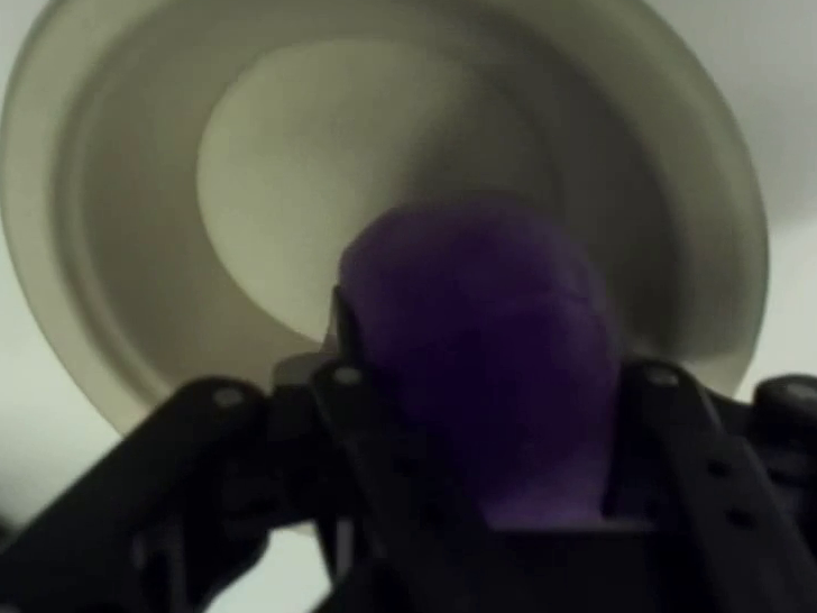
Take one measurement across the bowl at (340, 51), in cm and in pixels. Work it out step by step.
Actual size: about 13.7 cm
Opposite edges: (0, 171), (735, 126)
Size in pixels = sqrt((735 - 0)^2 + (171 - 126)^2) = 736 px
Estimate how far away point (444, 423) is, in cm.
12.6
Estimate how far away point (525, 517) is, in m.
0.125
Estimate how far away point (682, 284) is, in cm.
15.4
